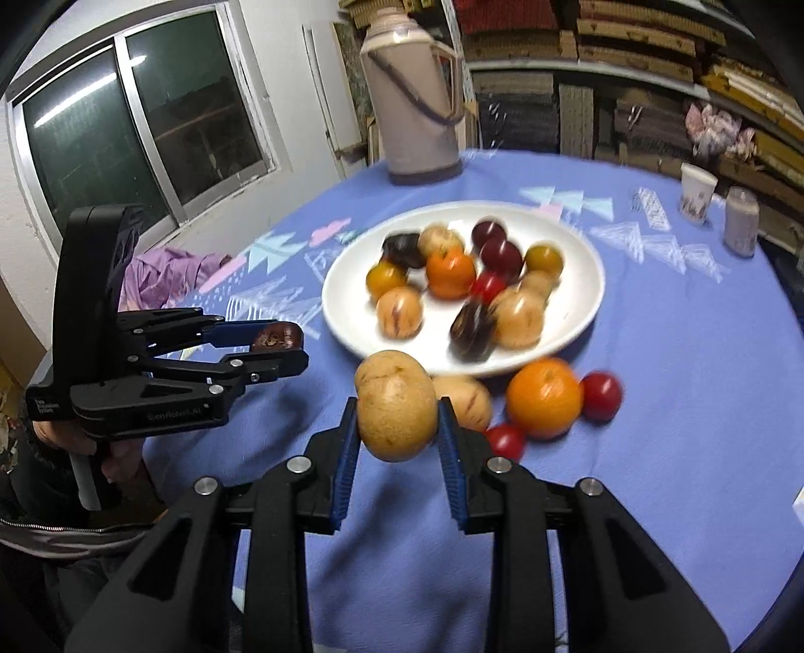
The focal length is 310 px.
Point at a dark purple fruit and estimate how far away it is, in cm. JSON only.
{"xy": [400, 248], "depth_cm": 25.1}
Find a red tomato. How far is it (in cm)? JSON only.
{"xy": [601, 386], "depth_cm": 15.6}
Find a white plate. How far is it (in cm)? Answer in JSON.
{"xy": [576, 300], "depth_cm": 22.5}
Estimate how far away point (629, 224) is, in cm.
32.3
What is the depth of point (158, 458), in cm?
20.6
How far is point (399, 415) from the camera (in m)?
0.108
